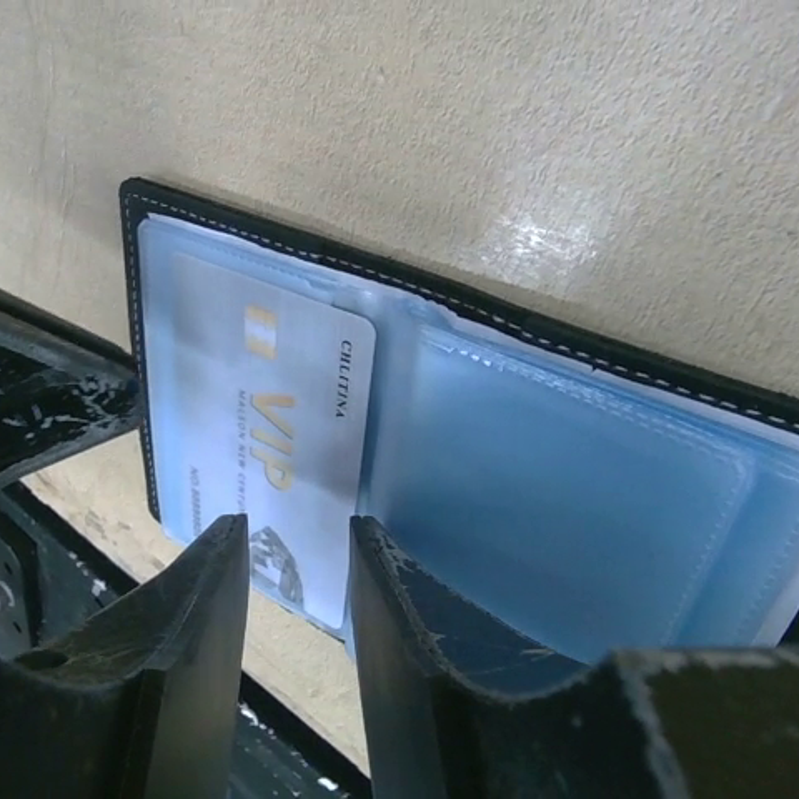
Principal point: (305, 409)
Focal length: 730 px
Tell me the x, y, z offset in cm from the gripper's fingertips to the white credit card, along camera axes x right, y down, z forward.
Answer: -0.7, -2.8, 1.4
